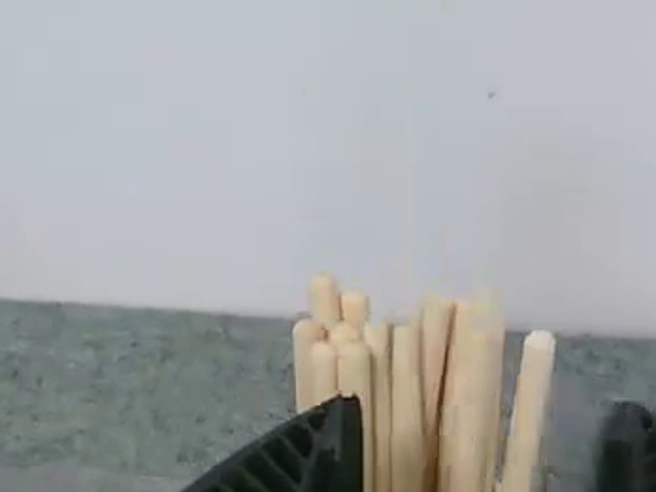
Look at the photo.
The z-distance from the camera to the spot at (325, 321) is 157 mm.
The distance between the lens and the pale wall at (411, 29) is 339 mm.
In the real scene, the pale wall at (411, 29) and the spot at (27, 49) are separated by 153 mm, point to point.
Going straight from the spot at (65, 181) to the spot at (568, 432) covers 252 mm.
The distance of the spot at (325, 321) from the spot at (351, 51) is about 212 mm.
